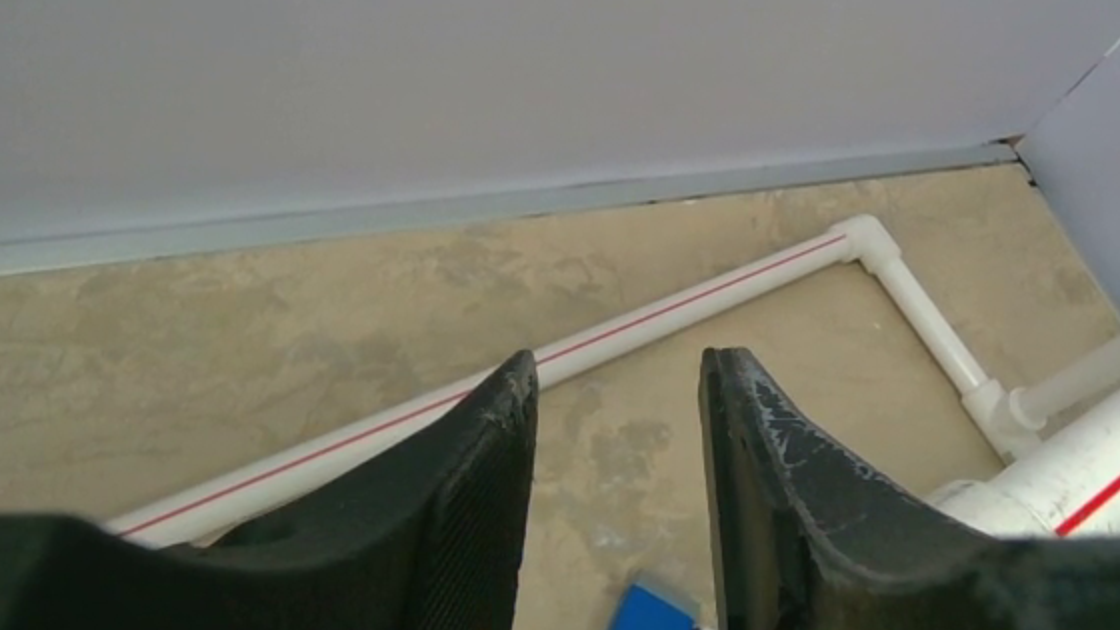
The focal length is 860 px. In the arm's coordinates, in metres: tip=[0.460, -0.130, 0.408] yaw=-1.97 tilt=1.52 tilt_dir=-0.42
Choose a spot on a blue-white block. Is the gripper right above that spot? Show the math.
Blue-white block: at (651, 629)
Spot straight below the gripper: below the picture
Offset right in the picture ~ 0.129 m
Offset up in the picture ~ 0.055 m
Picture right, in the arm's axes = (cos(yaw), sin(yaw)) = (cos(-1.97), sin(-1.97)) = (-0.389, -0.921)
Picture up, in the arm's axes = (-sin(yaw), cos(yaw)) = (0.921, -0.389)
Move = offset right * picture right + offset up * picture up = 0.129 * (-0.389, -0.921) + 0.055 * (0.921, -0.389) = (0.000, -0.140) m
Goal = tip + move = (0.460, -0.130) + (0.000, -0.140) = (0.460, -0.270) m
Length of the move = sqrt(0.000**2 + (-0.140)**2) = 0.140 m
Lined up (within 0.02 m)? 0.140 >= 0.02, so no
